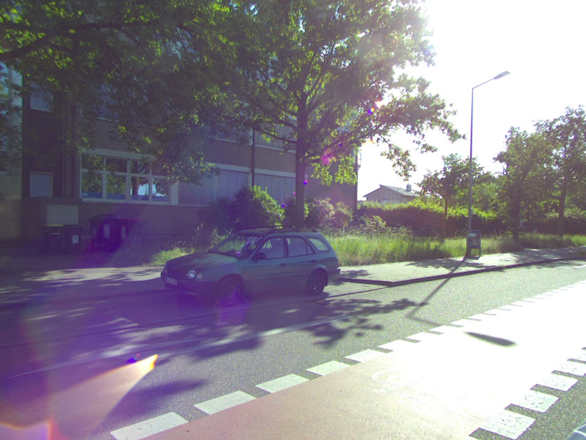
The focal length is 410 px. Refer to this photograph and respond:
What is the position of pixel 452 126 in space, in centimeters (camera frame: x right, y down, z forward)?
(637, -362, 1733)

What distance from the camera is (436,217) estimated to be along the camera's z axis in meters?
28.8

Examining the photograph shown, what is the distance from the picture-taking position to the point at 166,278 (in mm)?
7907

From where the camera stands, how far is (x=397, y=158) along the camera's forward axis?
63.9 feet

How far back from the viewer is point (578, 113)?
39371 mm

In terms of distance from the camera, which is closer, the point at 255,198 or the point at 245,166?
the point at 255,198

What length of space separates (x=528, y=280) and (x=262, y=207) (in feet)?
32.6

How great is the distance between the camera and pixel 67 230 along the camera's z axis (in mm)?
14174

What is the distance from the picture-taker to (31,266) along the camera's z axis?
33.6 feet

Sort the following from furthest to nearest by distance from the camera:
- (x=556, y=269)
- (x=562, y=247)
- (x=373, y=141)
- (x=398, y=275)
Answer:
1. (x=562, y=247)
2. (x=373, y=141)
3. (x=556, y=269)
4. (x=398, y=275)

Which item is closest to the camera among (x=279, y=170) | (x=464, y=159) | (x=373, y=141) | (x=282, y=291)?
(x=282, y=291)

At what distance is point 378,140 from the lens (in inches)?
746

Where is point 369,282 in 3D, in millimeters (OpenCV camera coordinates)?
(2015, 1608, 11251)

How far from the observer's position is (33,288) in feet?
25.1

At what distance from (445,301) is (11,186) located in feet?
54.2

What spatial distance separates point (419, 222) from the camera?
2865cm

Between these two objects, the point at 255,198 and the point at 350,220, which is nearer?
the point at 255,198

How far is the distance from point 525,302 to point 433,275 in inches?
156

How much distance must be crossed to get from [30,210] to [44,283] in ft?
27.5

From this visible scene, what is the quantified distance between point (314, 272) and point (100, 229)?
11299 millimetres

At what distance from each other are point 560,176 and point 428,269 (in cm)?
3198

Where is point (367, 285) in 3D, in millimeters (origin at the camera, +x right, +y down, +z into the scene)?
(1889, 1615, 10774)

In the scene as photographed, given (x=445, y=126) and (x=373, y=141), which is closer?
(x=445, y=126)
